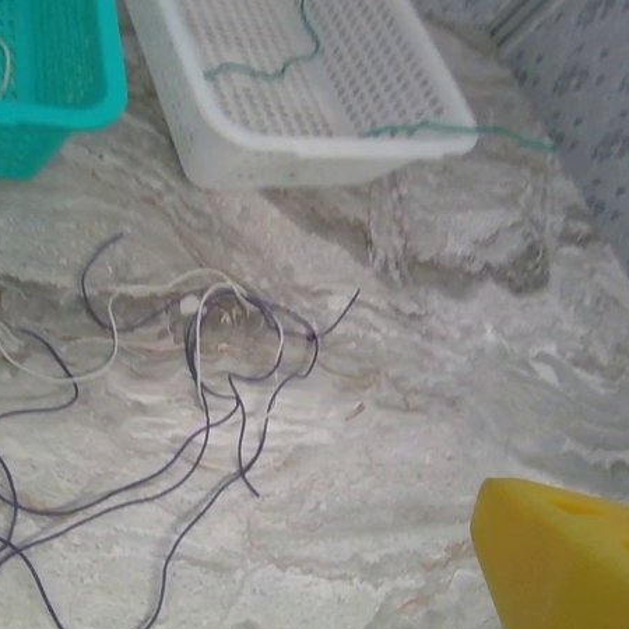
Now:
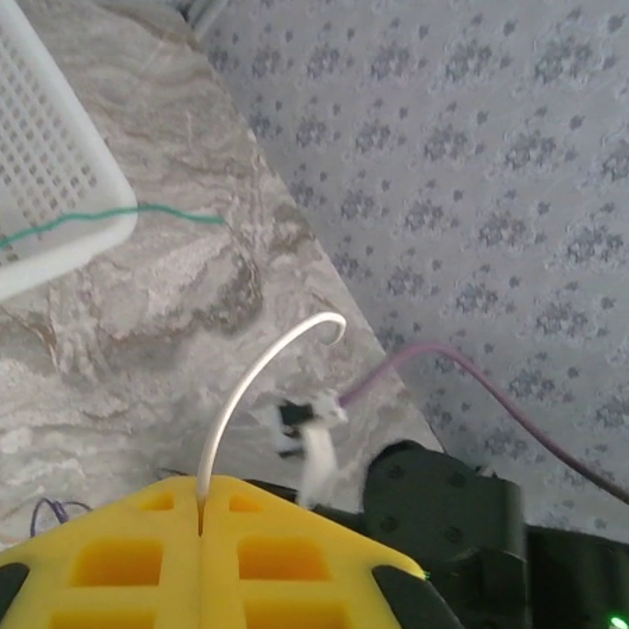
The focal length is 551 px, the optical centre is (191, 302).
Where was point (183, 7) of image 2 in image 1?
[490, 31]
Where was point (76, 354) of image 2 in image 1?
[387, 259]
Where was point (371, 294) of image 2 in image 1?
out of view
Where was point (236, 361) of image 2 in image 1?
[520, 316]
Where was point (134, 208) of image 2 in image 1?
[477, 130]
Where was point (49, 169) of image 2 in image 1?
[397, 104]
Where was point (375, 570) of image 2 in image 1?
on the gripper
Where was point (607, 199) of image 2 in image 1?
out of view
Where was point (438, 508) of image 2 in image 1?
out of view
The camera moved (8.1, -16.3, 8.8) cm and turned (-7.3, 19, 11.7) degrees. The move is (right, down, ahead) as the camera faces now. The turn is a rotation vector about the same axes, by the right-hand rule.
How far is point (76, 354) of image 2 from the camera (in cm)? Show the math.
Same point in image 1: (387, 259)
Lens distortion: small
Without the rotation = (387, 259) rotated by (7.3, -19, -11.7) degrees = (180, 172)
Parallax in y = 172 - 354 = -182 px
Pixels from centre = 172 - 302 = -130 px
Depth = (focal length · move down - pixels from centre · move ahead) / parallax = (551 · (-16.3) - (-130) · 8.8) / (-182) = (-8981.3 - (-1144)) / (-182) = -7837.3 / (-182) = 43.1 cm
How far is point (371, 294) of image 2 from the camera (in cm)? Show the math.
Same point in image 1: out of view, so can't triangulate
Estimated depth ≈ 73.4 cm
